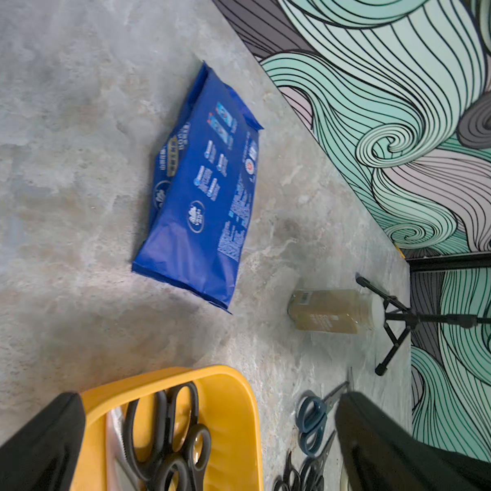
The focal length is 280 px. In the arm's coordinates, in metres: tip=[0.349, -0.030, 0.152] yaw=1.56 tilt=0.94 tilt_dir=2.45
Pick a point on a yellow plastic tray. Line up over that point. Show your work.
Yellow plastic tray: at (227, 401)
Where the gripper would land: (81, 357)
Gap right in the image ≈ 0.111 m
Gap up in the image ≈ -0.040 m
Image right, in the arm's axes = (cos(yaw), sin(yaw)) = (cos(1.56), sin(1.56)) = (0.011, 1.000)
Image up, in the arm's axes = (-sin(yaw), cos(yaw)) = (-1.000, 0.011)
Move = gap right · image right + gap up · image up = 0.111 · (0.011, 1.000) + (-0.040) · (-1.000, 0.011) = (0.041, 0.111) m
New position = tip + move = (0.349, -0.030) + (0.041, 0.111) = (0.390, 0.081) m
Distance to move = √(0.041² + 0.111²) = 0.118 m
Lined up before the move (within 0.02 m)? 0.118 ≥ 0.02, so no
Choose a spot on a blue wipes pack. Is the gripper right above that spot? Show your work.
Blue wipes pack: at (205, 161)
Where the gripper would land: (81, 357)
Gap right in the image ≈ 0.083 m
Gap up in the image ≈ 0.159 m
Image right, in the arm's axes = (cos(yaw), sin(yaw)) = (cos(1.56), sin(1.56)) = (0.011, 1.000)
Image up, in the arm's axes = (-sin(yaw), cos(yaw)) = (-1.000, 0.011)
Move = gap right · image right + gap up · image up = 0.083 · (0.011, 1.000) + 0.159 · (-1.000, 0.011) = (-0.158, 0.085) m
New position = tip + move = (0.349, -0.030) + (-0.158, 0.085) = (0.191, 0.055) m
Distance to move = √((-0.158)² + 0.085²) = 0.179 m
Lined up (within 0.02 m)? 0.179 ≥ 0.02, so no
